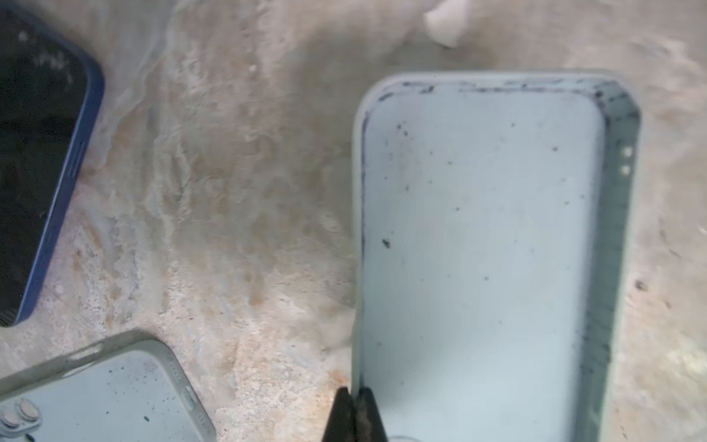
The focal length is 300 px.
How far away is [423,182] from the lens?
0.282 feet

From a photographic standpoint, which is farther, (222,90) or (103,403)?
(103,403)

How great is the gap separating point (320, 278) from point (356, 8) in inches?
4.19

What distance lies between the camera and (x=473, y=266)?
88 mm

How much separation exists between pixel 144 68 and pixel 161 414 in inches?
6.82

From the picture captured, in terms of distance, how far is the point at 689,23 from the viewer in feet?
0.346

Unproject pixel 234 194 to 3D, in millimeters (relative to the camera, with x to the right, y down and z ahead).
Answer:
(-55, -11, 138)

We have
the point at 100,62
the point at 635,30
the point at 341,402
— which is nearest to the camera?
the point at 341,402

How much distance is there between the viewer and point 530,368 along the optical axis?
9.2cm

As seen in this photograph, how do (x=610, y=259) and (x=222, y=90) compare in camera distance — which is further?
(x=222, y=90)

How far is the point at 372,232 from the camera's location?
88 millimetres

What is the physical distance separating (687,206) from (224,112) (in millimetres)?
192

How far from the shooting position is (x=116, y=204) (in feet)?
0.482

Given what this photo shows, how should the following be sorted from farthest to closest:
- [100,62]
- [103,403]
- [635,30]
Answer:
[103,403] > [100,62] > [635,30]

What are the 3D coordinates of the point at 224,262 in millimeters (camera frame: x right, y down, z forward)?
(-64, 19, 146)

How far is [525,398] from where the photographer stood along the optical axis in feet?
0.305

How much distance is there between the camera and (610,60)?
0.110m

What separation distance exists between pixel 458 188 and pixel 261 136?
3.46 inches

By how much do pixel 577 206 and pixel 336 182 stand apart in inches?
3.39

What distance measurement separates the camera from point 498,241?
0.087 metres

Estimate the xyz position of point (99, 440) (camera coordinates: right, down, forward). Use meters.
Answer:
(-0.159, 0.128, 0.179)

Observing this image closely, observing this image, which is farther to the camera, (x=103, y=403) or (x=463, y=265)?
(x=103, y=403)
